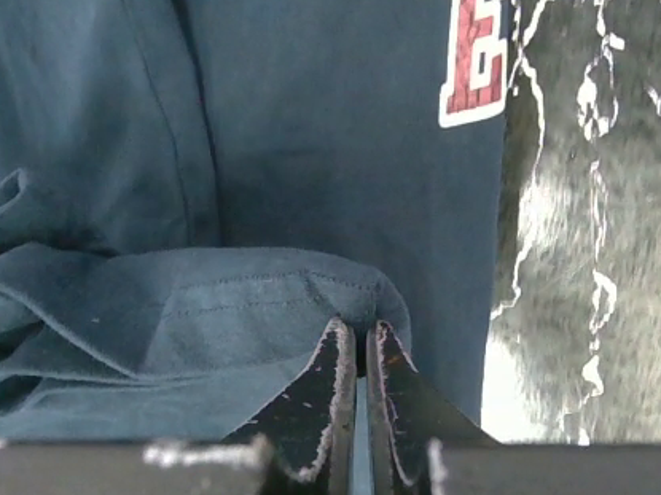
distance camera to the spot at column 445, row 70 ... 20.8 cm
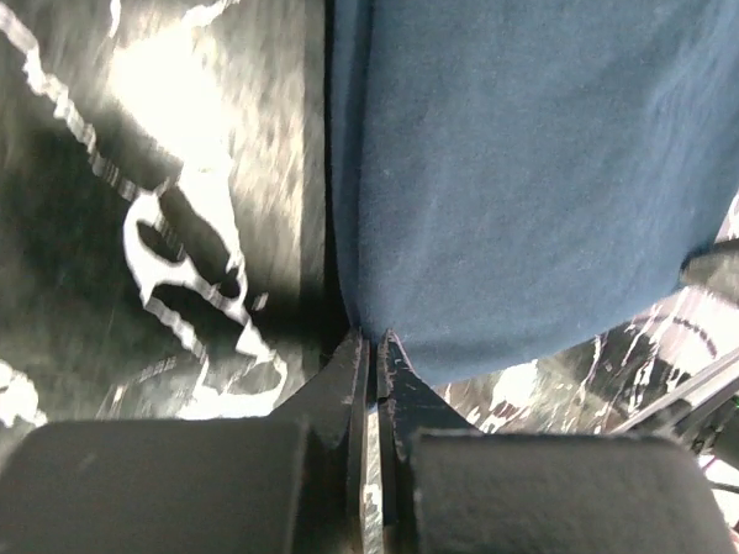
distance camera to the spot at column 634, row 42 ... 16.5 cm
